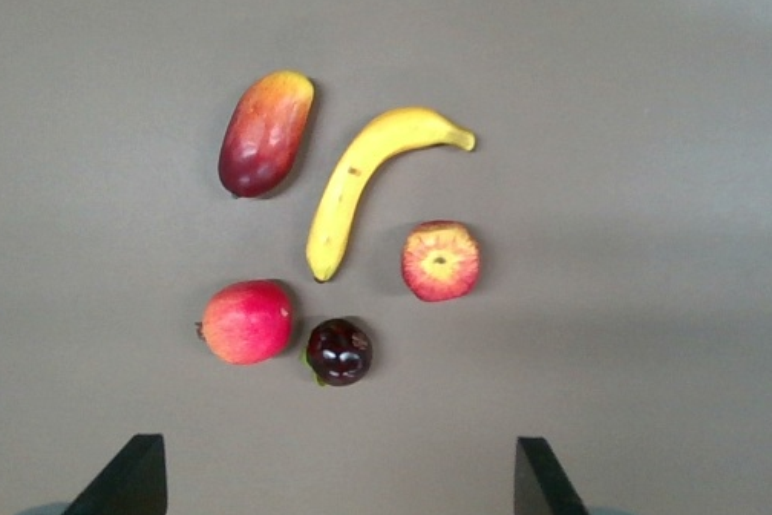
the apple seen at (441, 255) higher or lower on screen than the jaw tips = Higher
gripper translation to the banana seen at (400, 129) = Right by 30 mm; up by 129 mm; forward by 370 mm
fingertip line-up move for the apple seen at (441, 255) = Right by 64 mm; up by 23 mm
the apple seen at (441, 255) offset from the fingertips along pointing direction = 334 mm
